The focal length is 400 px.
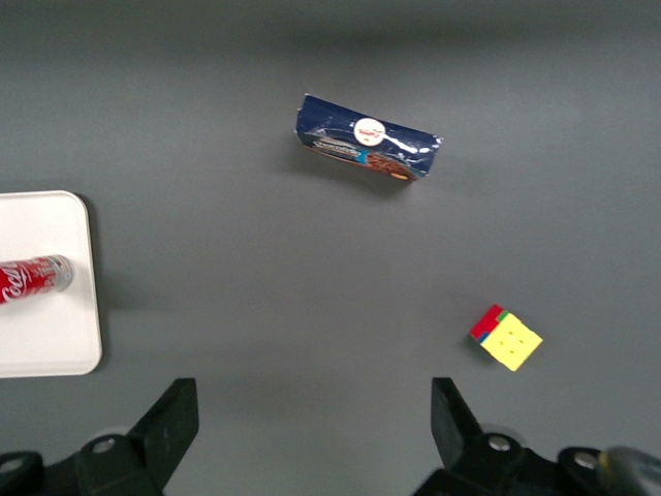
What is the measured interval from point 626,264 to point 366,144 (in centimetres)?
41.7

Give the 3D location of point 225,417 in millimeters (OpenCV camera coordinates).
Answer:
(-162, 251, 587)

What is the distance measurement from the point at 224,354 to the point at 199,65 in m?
0.41

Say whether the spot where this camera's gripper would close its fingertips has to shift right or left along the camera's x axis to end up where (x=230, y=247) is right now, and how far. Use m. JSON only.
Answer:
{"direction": "left", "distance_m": 0.139}

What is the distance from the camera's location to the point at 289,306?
57.1 cm

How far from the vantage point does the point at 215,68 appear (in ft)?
1.79

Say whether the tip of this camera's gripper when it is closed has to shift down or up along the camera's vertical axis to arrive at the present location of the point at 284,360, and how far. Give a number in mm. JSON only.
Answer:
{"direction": "down", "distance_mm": 109}

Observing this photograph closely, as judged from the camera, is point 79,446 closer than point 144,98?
No

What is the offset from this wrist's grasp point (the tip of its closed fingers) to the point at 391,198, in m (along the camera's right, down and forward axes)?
(0.089, -0.122, 0.400)

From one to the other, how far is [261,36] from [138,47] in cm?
17.2

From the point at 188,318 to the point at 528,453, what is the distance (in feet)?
1.80

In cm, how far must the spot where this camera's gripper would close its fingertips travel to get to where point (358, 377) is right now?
44.5

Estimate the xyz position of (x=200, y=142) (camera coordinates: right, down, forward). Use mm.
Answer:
(-188, -149, 555)

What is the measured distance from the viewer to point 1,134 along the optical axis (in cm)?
56.0

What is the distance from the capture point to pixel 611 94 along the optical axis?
0.54m

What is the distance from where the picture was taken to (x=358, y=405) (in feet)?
1.90

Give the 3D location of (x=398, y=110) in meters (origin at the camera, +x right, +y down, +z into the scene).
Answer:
(0.086, -0.190, 0.544)

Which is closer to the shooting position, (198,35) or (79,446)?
(198,35)

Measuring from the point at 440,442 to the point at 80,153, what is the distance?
2.039ft

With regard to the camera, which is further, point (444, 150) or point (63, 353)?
point (63, 353)

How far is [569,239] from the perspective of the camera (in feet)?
1.81

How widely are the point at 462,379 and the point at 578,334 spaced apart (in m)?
0.18

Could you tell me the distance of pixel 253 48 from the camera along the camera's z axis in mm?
542

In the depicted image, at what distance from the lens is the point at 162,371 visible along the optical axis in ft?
1.92

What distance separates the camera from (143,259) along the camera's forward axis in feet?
1.87
